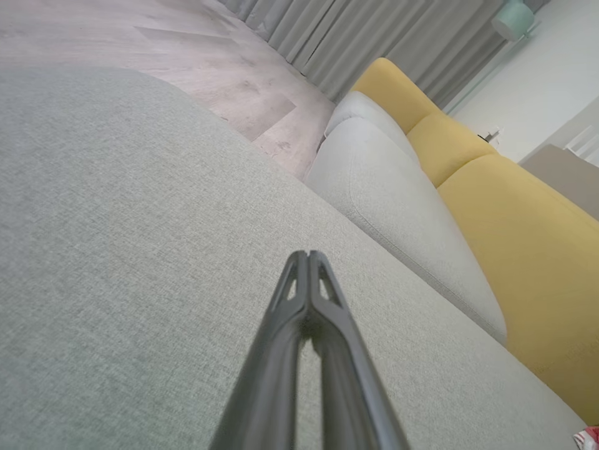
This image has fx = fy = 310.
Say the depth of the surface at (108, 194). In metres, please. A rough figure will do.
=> Around 0.19 metres.
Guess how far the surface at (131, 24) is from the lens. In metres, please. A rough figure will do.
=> Around 1.36 metres.
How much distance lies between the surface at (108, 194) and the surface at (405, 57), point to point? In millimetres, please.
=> Around 3662 millimetres.
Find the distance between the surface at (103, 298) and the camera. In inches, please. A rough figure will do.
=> Around 6 inches.
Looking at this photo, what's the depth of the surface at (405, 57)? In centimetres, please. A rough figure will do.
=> Around 319 centimetres.
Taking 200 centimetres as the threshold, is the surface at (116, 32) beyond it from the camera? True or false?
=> False.
